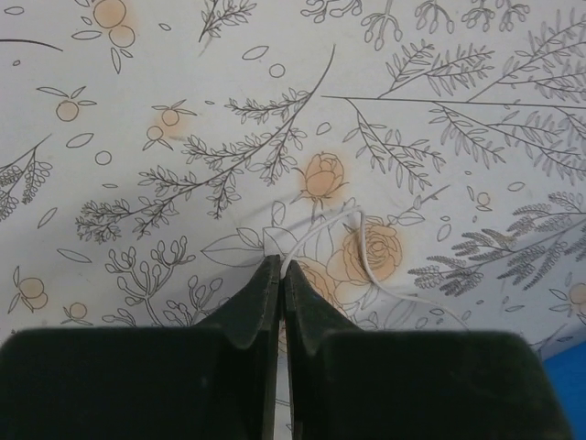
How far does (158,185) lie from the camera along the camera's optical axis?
0.483ft

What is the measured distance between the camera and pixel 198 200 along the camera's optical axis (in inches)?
5.87

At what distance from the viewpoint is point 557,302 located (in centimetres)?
16.7

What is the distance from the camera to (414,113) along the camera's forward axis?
15.4 centimetres

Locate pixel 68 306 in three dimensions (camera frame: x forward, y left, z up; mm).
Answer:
(148, 90, -35)

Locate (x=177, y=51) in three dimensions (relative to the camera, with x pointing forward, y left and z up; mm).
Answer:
(144, 44, 69)

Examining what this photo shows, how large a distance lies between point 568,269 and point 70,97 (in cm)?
23.1

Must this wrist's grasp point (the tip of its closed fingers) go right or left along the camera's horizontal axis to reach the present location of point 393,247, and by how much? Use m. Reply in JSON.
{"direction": "right", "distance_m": 0.049}

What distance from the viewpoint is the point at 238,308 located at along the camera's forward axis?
3.53 inches

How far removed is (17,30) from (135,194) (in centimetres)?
7.6

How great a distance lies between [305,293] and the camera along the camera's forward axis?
0.332ft

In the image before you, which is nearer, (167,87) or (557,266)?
(167,87)

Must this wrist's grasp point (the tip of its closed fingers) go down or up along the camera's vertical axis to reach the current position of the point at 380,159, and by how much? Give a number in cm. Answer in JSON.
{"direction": "up", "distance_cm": 4.5}

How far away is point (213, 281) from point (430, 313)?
98mm

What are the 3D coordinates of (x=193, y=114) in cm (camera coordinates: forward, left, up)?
(14.6, 3.8, 4.5)

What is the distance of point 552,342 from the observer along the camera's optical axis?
0.553ft

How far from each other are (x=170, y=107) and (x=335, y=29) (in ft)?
0.248

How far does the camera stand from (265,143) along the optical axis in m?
0.150

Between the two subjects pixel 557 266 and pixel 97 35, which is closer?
pixel 97 35

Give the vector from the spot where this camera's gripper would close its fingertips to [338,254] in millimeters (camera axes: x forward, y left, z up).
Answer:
(7, -24, 5)

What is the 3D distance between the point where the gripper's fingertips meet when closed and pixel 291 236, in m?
0.014

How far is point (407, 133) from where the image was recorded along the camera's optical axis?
6.09 inches

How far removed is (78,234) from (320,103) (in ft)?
0.374

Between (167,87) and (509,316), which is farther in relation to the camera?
(509,316)

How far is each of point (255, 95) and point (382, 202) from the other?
0.070 m
